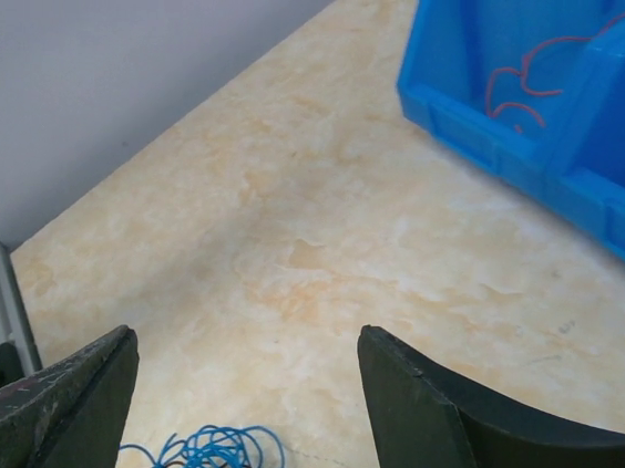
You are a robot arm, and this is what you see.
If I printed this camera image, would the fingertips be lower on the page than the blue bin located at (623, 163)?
Yes.
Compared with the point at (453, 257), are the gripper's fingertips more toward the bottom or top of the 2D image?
The gripper's fingertips are closer to the bottom edge than the point at (453, 257).
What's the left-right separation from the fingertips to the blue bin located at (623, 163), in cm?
Centering the tool tip on the blue bin located at (623, 163) calls for a sideways translation of 22.1 cm to the right.
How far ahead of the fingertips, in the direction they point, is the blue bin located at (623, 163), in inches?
The remaining forward travel before the fingers are even with the blue bin located at (623, 163) is 6.0 in.
